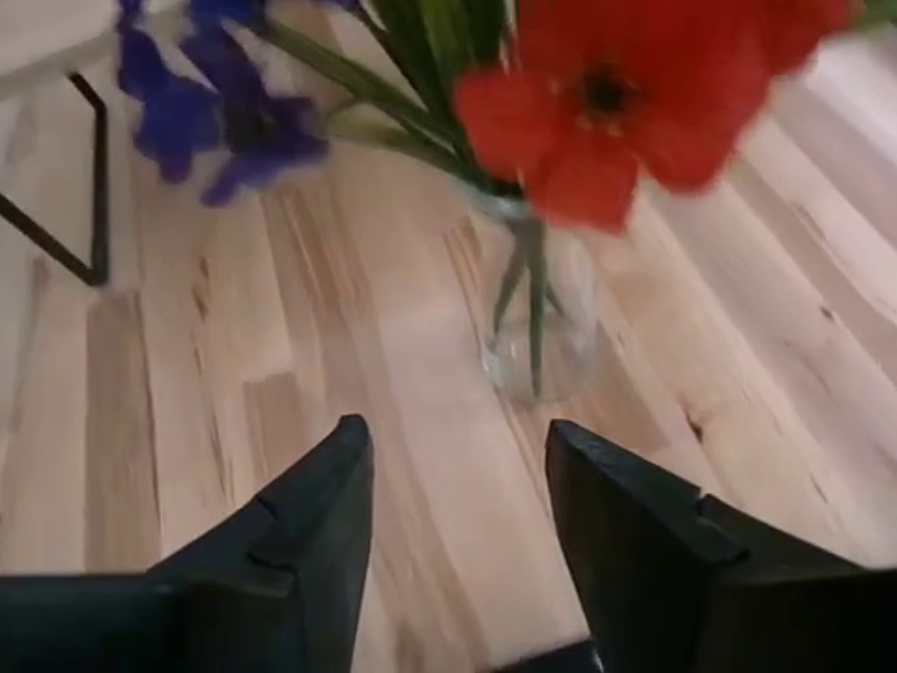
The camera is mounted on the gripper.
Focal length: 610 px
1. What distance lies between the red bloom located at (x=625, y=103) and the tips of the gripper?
2.4 in.
